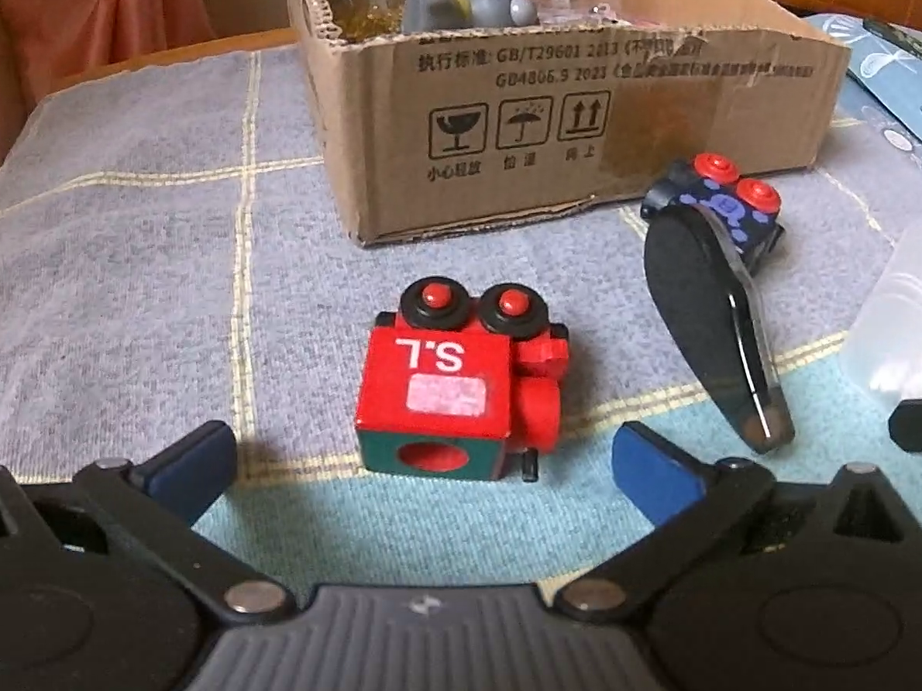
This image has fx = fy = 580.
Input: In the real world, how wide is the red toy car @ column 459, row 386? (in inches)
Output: About 1.9 inches.
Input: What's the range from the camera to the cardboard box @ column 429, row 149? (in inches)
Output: The cardboard box @ column 429, row 149 sits about 7.2 inches away.
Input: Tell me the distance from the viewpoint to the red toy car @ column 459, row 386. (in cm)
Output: Roughly 13.3 centimetres.
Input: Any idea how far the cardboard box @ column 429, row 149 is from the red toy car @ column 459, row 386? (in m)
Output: Approximately 0.085 metres.
